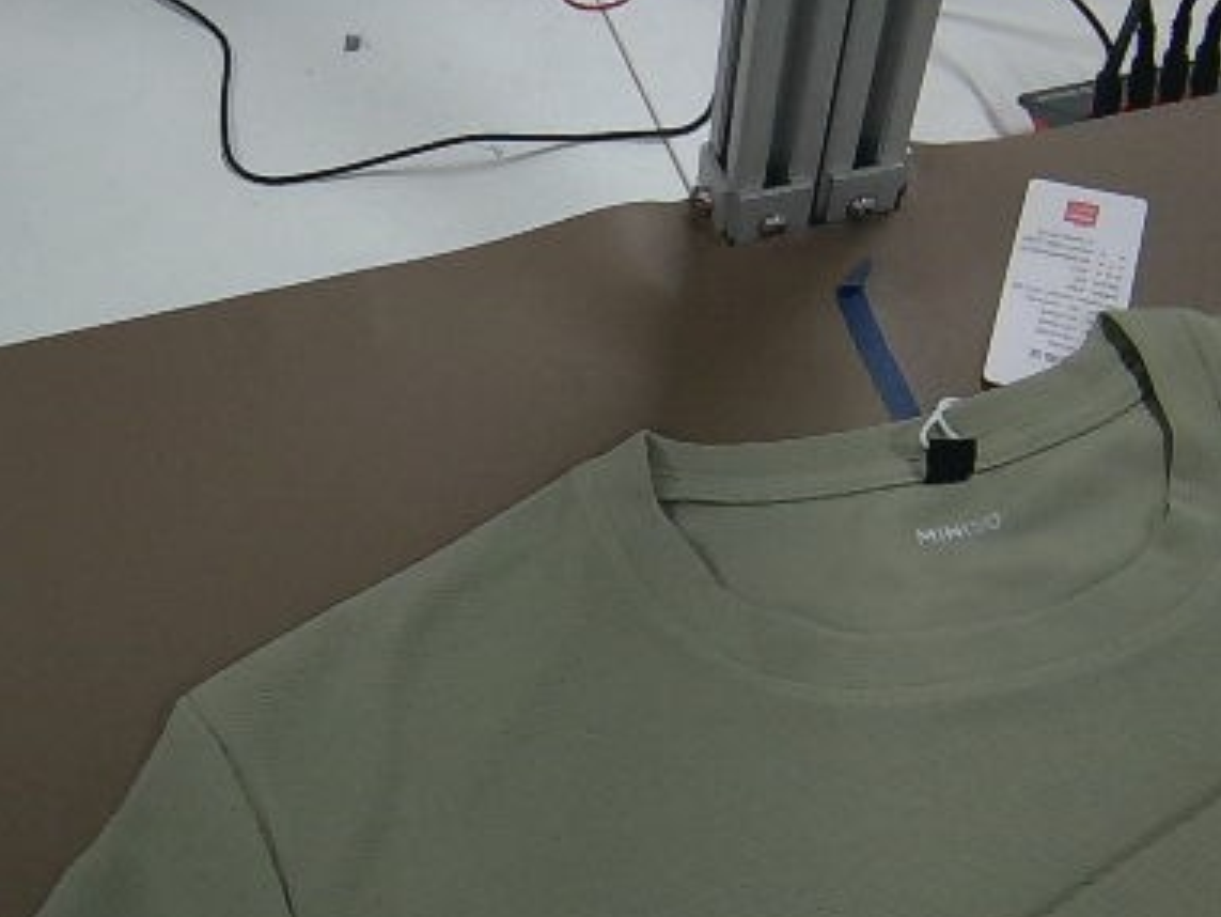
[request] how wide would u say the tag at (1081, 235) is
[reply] About 38 mm
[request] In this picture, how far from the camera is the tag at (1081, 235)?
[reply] About 519 mm
